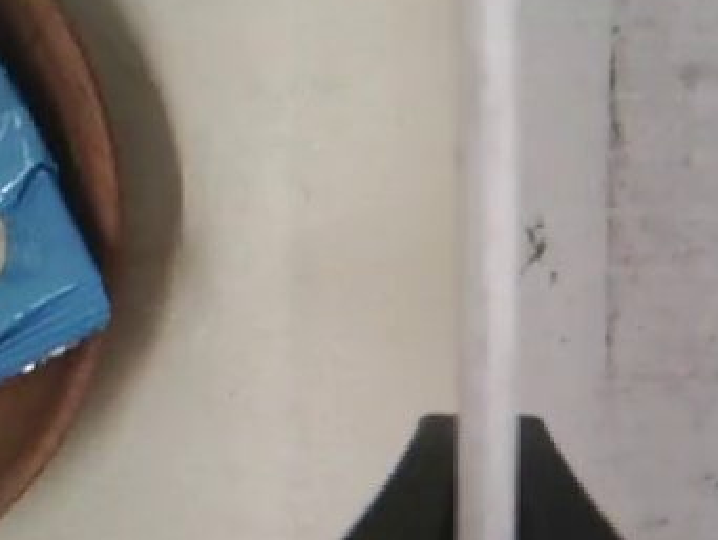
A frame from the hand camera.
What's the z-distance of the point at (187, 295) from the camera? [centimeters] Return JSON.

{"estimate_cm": 19.8}

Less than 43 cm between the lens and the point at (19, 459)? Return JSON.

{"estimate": true}

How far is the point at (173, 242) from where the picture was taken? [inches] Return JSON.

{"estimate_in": 7.7}

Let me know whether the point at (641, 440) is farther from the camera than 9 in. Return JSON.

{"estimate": false}

